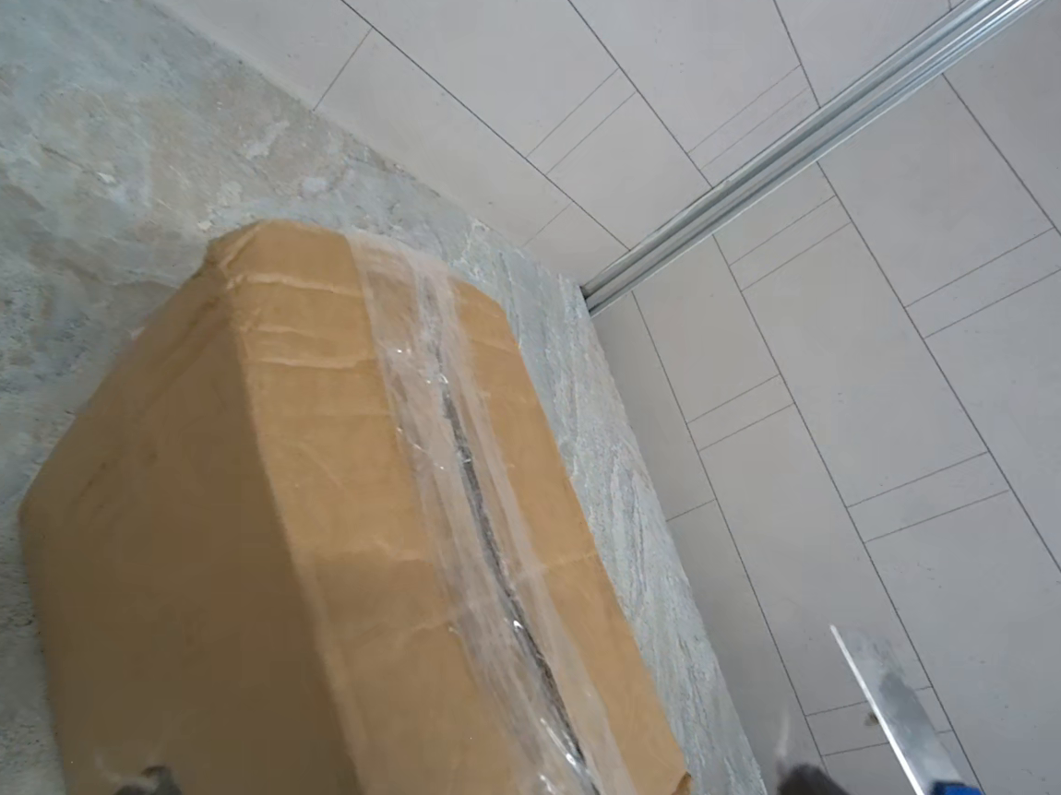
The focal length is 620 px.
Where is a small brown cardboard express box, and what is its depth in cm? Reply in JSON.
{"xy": [269, 628], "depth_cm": 13.6}
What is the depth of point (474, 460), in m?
0.190
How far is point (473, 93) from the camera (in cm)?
58.9
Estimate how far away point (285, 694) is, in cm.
13.3
